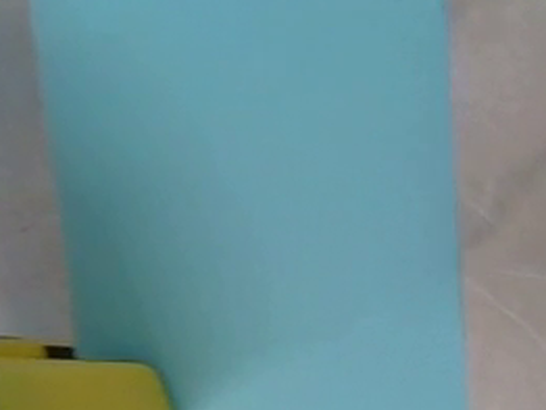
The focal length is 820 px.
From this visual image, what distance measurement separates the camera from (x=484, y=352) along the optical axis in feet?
0.42

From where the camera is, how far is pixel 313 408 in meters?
0.16

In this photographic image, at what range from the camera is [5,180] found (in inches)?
9.18

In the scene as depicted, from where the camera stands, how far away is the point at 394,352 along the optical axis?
0.14 meters

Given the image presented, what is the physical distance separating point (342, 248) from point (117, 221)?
0.227 ft

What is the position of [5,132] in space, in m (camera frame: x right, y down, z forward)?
(-0.068, -0.018, 0.230)

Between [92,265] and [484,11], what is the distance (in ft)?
0.40

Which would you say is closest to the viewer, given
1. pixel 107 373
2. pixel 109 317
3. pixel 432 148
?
pixel 432 148

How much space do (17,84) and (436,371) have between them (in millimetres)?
138

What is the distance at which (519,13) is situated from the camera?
11.7cm

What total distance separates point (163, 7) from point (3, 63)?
0.07 m

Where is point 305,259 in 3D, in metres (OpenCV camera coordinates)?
(0.006, 0.010, 0.155)

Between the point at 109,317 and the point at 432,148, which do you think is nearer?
the point at 432,148

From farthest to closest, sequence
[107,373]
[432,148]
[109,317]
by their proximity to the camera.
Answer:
[109,317] > [107,373] > [432,148]

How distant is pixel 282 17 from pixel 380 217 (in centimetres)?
4.0

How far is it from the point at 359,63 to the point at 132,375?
7.3cm

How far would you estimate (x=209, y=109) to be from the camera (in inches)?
6.68

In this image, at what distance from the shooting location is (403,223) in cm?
13.7

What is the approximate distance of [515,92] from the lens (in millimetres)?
119

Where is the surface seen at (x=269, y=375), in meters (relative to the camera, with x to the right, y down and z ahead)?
(-0.001, 0.035, 0.166)

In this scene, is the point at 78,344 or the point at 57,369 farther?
the point at 78,344

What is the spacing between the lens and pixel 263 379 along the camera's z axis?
6.59 inches
